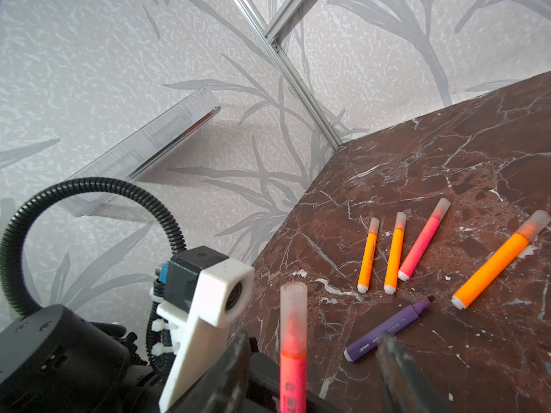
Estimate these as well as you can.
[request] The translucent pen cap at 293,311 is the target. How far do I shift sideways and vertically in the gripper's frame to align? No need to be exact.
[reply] 1 cm to the left, 2 cm down
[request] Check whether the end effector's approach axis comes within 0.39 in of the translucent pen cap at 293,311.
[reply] no
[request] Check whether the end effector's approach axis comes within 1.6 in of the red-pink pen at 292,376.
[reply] no
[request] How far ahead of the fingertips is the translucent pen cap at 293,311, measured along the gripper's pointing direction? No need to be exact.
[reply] approx. 3 cm
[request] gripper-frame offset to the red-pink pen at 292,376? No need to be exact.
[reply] 1 cm to the left, 5 cm down, 2 cm forward
